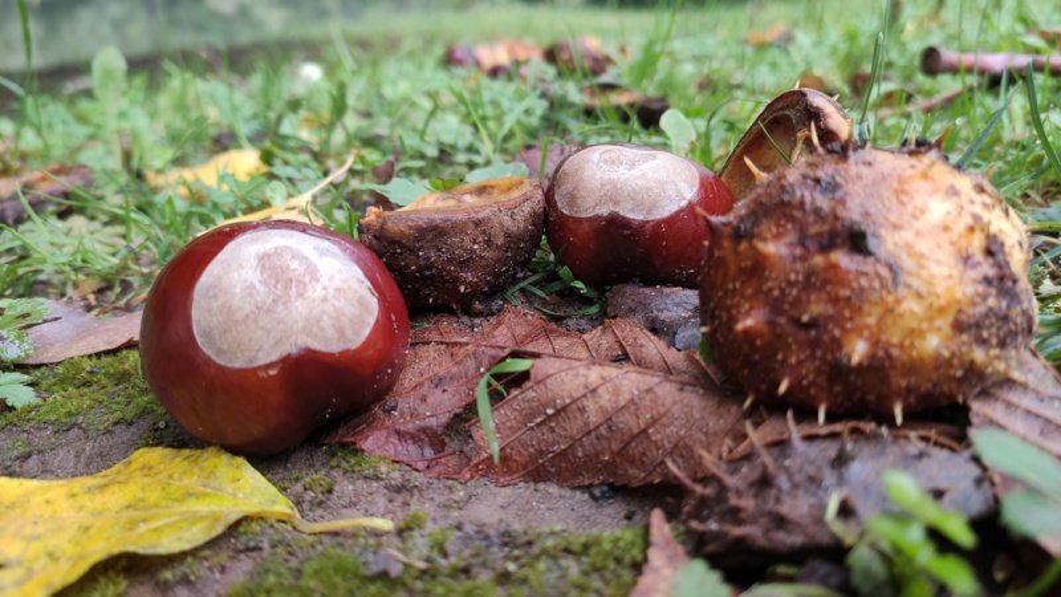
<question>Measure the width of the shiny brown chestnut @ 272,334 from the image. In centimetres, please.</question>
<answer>3.4 cm</answer>
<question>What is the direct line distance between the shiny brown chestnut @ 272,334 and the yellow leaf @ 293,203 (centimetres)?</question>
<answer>8.4 cm</answer>
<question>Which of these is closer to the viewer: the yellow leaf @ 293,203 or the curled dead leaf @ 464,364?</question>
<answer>the curled dead leaf</answer>
